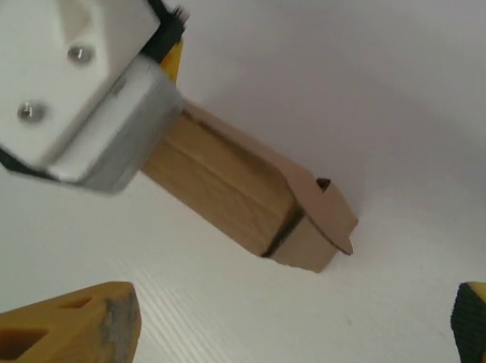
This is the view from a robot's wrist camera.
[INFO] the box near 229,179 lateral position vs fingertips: 1.0 in to the left
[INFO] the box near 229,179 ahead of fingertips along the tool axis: 2.9 in
